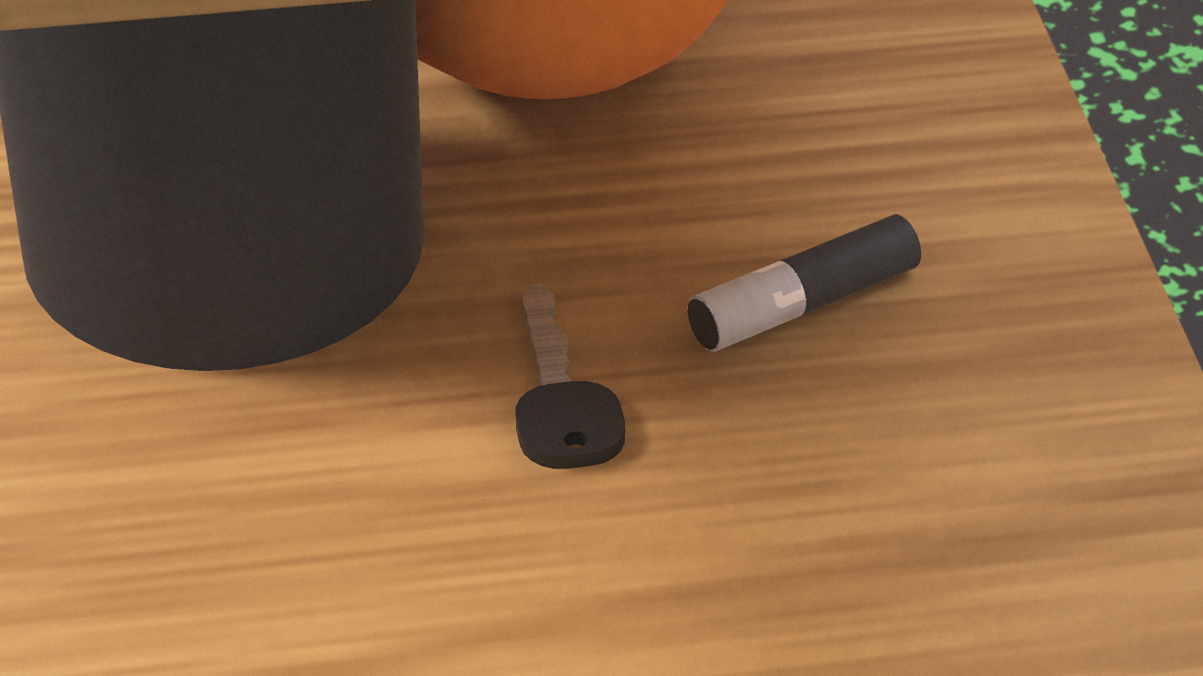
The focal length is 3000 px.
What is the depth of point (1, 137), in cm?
57.0
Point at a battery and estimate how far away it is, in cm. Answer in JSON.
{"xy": [804, 283], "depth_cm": 52.7}
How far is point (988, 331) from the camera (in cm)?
53.2
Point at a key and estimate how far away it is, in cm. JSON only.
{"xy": [563, 400], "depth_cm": 51.3}
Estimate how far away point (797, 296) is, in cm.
52.7
